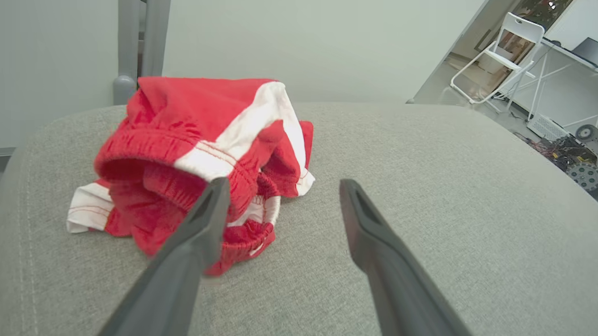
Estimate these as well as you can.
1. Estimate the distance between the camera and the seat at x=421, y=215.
31.7 cm
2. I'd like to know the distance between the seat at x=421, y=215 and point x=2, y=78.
64.2 cm
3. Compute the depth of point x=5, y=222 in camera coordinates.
19.3 cm
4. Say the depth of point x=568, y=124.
281.5 cm
